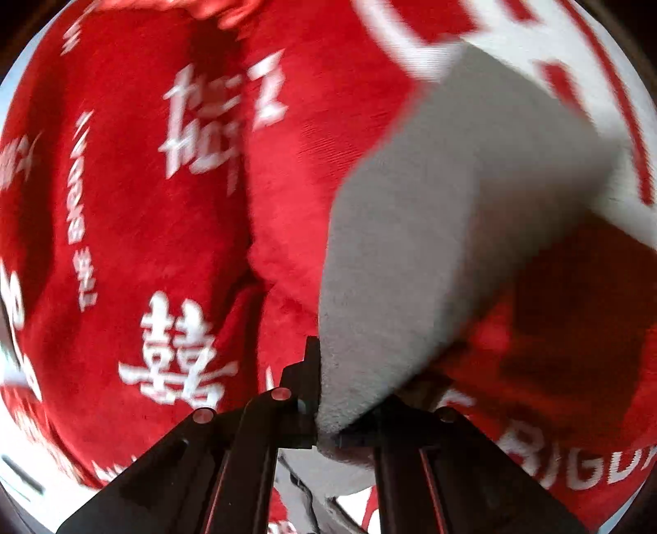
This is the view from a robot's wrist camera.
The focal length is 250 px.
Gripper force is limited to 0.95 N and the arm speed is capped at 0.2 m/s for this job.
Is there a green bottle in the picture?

No, there isn't.

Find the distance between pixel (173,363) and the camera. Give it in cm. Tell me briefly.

Roughly 29.2 centimetres.

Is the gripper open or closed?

The gripper looks closed, with its jaws pinching some fabric.

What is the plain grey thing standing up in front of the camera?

It is a piece of soft grey fabric, folded up where it is pinched.

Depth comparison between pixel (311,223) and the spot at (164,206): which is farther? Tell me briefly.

Probably the spot at (164,206).

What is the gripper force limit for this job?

The gripper force limit is 0.95 N.

